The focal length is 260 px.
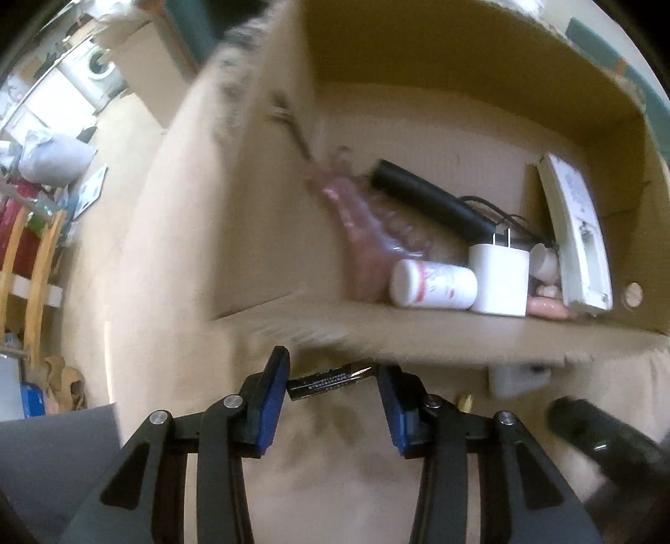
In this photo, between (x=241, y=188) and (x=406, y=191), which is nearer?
(x=241, y=188)

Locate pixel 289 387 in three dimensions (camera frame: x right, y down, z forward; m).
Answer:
(-0.019, 0.045, 0.106)

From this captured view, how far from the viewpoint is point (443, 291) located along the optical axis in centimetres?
12.2

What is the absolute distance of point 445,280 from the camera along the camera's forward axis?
0.404ft

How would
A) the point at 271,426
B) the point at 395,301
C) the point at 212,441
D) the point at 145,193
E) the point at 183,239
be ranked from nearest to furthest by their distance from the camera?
the point at 212,441 → the point at 271,426 → the point at 395,301 → the point at 183,239 → the point at 145,193

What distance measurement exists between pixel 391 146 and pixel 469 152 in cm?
5.9

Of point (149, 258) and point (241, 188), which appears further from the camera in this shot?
point (149, 258)

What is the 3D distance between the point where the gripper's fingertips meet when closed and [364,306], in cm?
3.0

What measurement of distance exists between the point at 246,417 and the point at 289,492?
103 millimetres

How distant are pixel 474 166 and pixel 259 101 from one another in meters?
0.151

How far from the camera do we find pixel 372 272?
0.150 metres

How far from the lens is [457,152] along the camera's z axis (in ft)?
0.491

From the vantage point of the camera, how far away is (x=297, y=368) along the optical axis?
0.142 metres

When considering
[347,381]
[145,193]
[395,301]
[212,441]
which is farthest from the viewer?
[145,193]

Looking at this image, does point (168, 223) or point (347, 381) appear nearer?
point (347, 381)

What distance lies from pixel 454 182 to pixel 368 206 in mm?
63

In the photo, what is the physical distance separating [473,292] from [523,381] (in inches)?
2.74

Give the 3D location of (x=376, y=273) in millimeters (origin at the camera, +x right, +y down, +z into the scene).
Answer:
(26, -7, 149)

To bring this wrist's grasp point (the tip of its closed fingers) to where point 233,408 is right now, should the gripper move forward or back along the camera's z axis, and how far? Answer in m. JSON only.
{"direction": "back", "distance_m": 0.058}

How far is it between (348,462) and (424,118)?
0.237m

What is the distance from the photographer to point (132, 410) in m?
0.141

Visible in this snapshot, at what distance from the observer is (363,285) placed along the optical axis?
15.2cm

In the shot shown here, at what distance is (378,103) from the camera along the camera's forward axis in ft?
0.507

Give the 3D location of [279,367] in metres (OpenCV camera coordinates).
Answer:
(-0.022, 0.034, 0.102)

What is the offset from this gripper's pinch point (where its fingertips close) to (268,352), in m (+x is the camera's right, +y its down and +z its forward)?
(-0.038, 0.006, 0.016)

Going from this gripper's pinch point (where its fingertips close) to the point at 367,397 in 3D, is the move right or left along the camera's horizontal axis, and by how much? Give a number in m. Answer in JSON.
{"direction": "right", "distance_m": 0.020}

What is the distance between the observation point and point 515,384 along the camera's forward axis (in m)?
0.121
